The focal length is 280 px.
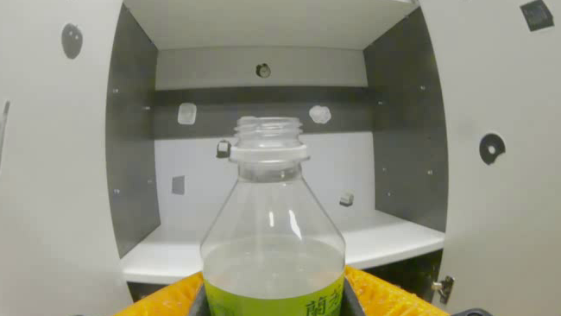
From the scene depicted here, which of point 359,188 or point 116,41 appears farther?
point 359,188

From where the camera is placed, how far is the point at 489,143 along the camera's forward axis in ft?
0.895

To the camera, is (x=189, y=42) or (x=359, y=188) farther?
(x=359, y=188)

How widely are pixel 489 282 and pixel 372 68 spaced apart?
1.797ft

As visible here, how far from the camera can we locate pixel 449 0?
0.284 metres

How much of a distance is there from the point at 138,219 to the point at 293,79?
46.0 centimetres

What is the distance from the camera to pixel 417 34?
39.4 centimetres

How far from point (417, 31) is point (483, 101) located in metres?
0.208

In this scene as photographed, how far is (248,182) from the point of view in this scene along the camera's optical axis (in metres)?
0.108

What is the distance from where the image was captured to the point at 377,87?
1.902ft

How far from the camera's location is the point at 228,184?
583mm

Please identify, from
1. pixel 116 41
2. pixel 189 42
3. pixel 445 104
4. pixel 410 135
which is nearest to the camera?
pixel 116 41

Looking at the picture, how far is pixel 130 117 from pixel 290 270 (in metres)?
0.416

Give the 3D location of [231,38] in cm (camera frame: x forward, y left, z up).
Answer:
(52.6, 10.3, 28.5)

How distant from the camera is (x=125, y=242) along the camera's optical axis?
348 mm

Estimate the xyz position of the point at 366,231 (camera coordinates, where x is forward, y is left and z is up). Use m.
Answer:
(0.470, -0.156, -0.154)

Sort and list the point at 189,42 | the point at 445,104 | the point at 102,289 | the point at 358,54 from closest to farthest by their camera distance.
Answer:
the point at 102,289 → the point at 445,104 → the point at 189,42 → the point at 358,54

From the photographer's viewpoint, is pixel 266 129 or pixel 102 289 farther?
pixel 102 289

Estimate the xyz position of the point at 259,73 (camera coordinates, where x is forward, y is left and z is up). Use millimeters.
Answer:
(587, 47, 212)

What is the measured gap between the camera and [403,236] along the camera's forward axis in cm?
41.2

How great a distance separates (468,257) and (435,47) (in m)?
0.360

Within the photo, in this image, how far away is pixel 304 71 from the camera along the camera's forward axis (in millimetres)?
605

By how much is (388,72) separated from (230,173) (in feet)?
1.364
